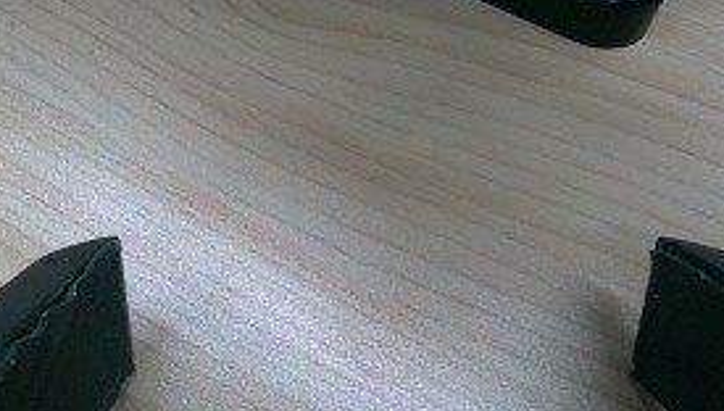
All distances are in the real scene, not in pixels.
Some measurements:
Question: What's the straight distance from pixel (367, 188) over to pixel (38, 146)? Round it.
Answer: 7 cm

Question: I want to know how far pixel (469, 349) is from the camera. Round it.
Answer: 10 cm

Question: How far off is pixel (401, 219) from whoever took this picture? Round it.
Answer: 11 cm

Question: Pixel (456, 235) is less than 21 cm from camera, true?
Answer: yes

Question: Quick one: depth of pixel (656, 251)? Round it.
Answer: 8 cm

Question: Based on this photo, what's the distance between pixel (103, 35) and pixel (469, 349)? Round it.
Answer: 11 cm

